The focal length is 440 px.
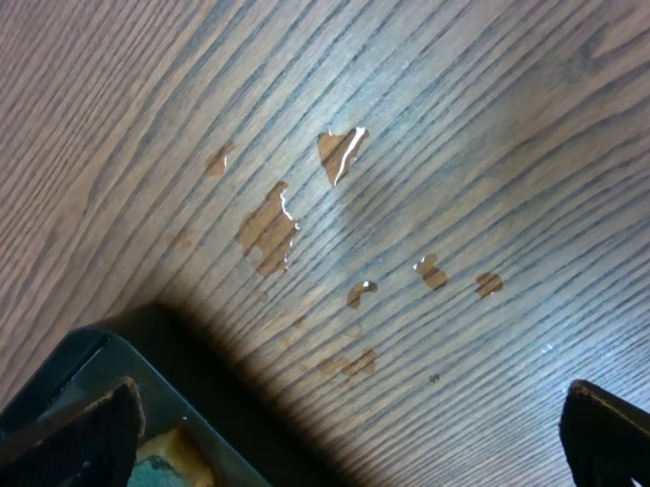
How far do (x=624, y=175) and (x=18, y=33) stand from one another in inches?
10.99

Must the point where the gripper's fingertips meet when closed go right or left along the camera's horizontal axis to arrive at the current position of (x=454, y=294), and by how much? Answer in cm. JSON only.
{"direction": "right", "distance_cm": 5.4}

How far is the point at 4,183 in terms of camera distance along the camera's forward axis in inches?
9.59

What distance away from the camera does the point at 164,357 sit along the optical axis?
0.686 ft

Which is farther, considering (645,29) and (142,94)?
(142,94)

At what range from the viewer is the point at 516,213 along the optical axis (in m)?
0.181

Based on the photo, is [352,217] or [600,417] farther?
[352,217]

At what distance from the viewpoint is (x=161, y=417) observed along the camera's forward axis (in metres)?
0.261

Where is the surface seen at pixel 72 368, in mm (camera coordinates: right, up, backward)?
(-137, -68, -245)

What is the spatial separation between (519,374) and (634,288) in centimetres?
6.3

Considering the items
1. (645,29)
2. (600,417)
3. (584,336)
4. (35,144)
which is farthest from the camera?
(35,144)

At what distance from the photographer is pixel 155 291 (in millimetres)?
240

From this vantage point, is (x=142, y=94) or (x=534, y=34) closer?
(x=534, y=34)

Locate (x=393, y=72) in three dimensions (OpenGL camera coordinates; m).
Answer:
(0.028, 0.070, -0.178)

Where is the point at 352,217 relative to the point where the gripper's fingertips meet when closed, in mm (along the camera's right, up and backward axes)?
(8, 47, -105)

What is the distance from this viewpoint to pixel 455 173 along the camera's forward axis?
0.183m

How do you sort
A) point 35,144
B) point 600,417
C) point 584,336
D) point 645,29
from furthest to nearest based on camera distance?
point 35,144
point 584,336
point 645,29
point 600,417

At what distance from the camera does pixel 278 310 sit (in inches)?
8.81

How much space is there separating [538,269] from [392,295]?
0.066 m

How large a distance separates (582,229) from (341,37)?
5.02 inches

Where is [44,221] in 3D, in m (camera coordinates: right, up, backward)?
(-0.151, 0.012, -0.244)

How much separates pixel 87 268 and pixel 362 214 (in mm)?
157

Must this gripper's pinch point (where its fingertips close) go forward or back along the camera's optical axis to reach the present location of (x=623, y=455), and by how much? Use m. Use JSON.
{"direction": "back", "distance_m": 0.023}

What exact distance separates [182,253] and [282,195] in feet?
0.210

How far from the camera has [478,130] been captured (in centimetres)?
17.6

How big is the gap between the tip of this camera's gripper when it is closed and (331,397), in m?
0.144

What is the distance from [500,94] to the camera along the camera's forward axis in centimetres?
17.0
